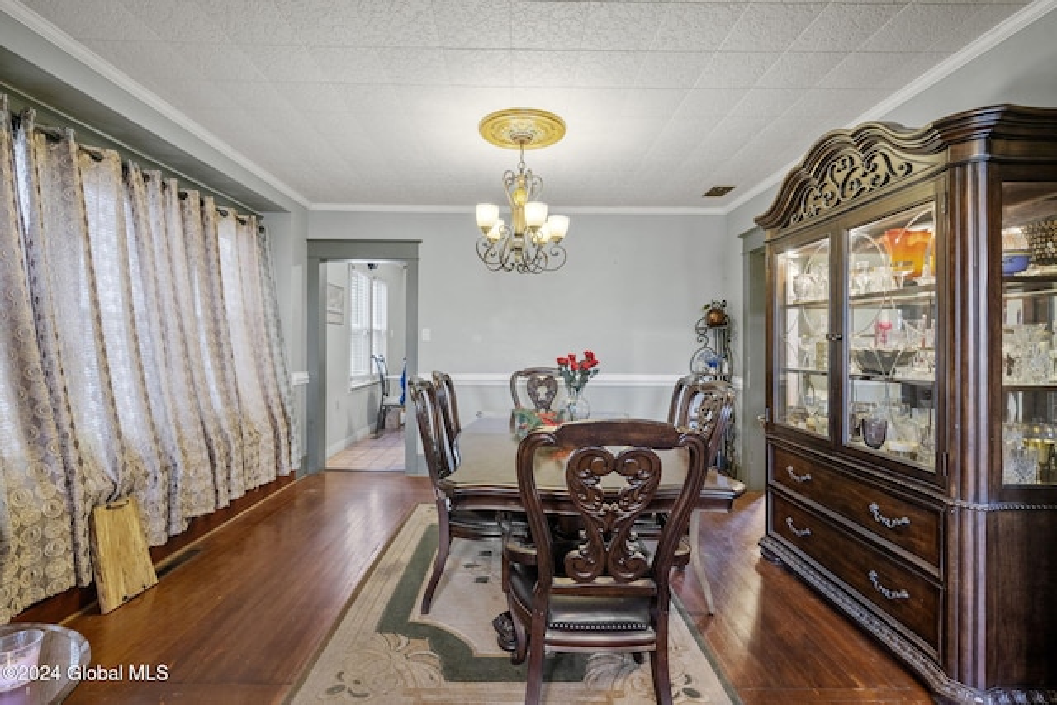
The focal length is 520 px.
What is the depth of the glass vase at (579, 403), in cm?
298.2
